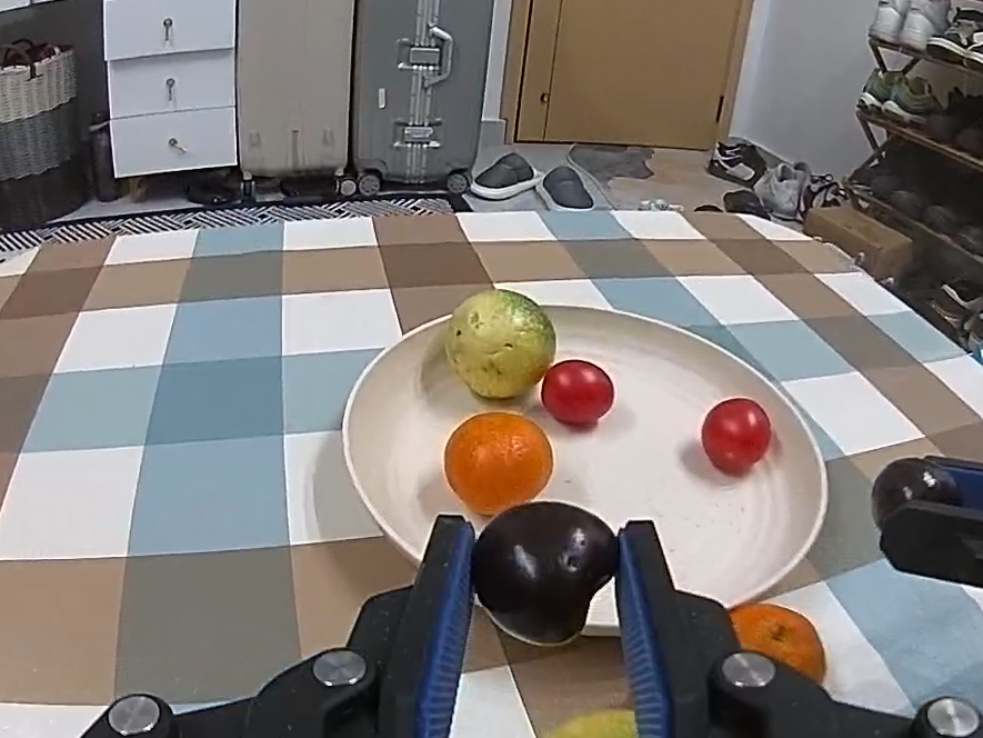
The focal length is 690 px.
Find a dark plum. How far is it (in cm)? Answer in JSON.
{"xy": [542, 568], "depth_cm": 11.1}
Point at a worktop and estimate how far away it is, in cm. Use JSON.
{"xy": [142, 444], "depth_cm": 26.4}
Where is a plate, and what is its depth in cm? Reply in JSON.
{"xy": [775, 544], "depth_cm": 24.9}
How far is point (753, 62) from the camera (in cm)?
240.3
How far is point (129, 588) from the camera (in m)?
0.202
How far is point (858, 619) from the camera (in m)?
0.233
